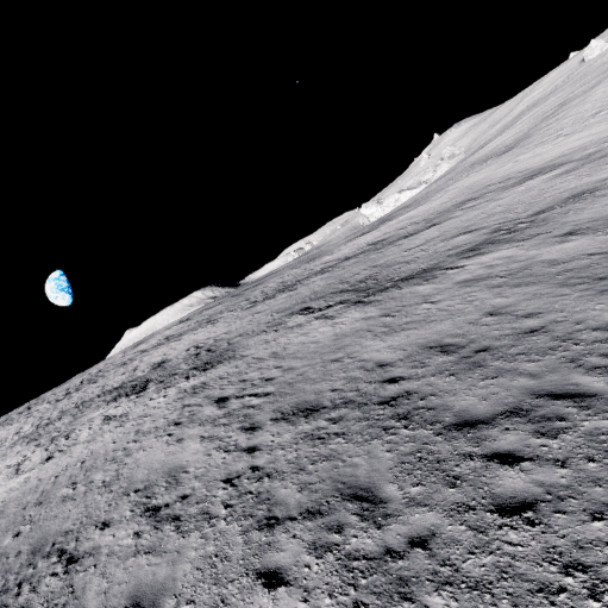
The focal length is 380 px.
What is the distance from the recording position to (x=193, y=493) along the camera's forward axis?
878 centimetres

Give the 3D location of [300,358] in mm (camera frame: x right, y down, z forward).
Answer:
(-190, 2219, 15039)

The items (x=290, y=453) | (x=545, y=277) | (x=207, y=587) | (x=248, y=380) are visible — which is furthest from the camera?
(x=248, y=380)

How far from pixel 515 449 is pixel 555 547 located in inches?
73.3

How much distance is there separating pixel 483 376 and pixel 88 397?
110 ft

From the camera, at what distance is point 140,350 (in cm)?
4992

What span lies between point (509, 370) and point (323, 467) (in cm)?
458

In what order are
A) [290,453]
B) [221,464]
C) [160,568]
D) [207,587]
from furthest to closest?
[221,464] > [290,453] > [160,568] > [207,587]

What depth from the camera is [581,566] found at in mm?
4307

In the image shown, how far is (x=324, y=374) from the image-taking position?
12.5 m

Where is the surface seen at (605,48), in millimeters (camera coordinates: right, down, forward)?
(50861, -43220, 70955)

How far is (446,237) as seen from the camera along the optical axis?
2589 cm

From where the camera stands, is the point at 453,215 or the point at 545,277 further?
the point at 453,215

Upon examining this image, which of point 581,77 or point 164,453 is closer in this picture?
point 164,453

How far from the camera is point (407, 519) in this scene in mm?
5747

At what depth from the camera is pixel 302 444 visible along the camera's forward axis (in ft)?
29.2

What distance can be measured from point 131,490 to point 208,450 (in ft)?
7.94

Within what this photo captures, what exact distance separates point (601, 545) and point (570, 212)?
18.9 m

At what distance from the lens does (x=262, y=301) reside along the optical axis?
3660cm

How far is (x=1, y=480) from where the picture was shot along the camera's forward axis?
750 inches

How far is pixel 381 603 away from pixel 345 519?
5.15 feet

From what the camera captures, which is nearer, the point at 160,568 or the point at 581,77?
the point at 160,568

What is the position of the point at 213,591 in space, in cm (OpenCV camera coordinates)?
(-146, 463, 579)
